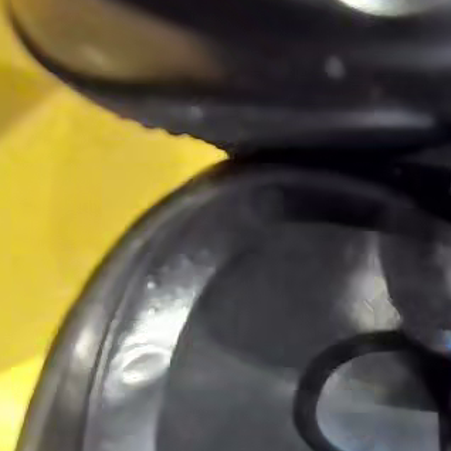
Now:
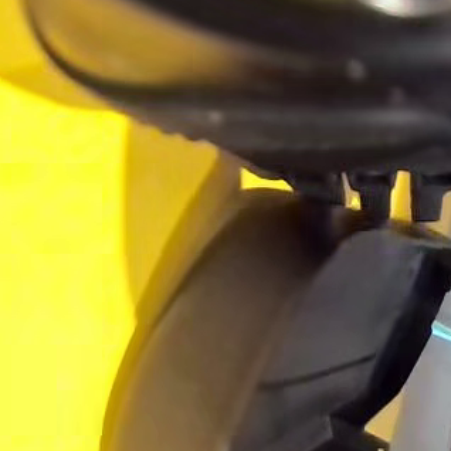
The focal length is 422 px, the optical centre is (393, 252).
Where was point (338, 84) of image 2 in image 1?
on the gripper
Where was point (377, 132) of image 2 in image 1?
on the gripper
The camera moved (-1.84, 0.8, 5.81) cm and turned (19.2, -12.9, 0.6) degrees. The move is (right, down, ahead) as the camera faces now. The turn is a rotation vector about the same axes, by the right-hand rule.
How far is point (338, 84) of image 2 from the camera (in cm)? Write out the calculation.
Same point in image 1: it moves with the camera, so can't triangulate
Depth by eye: about 4.8 cm
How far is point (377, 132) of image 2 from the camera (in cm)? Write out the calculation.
Same point in image 1: it moves with the camera, so can't triangulate
Depth by eye: about 5.9 cm
